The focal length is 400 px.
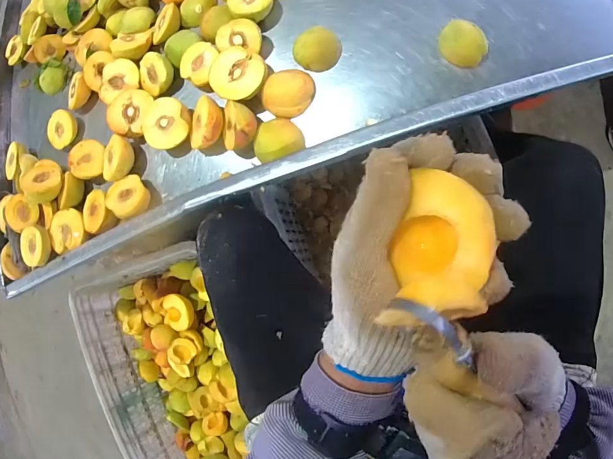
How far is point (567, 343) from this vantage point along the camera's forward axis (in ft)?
1.237

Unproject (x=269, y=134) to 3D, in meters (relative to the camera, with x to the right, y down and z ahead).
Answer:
(-0.044, -0.110, 0.450)

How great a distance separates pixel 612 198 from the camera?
2.242 feet

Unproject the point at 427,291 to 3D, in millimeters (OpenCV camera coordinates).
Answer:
(45, 24, 143)

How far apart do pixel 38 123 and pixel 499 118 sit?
920 mm

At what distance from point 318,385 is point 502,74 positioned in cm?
40.6

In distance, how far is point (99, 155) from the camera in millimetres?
510

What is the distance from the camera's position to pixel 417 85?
437 millimetres

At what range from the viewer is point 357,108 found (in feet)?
1.503

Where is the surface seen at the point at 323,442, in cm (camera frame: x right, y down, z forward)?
(0.8, 14.6, 24.4)

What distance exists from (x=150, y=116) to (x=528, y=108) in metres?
0.756

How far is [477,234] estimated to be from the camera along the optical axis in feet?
0.571

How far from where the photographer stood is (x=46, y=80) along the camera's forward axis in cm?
55.3

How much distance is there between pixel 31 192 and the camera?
483mm

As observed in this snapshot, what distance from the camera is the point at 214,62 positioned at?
45.3 centimetres

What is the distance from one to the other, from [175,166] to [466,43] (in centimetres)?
39.5
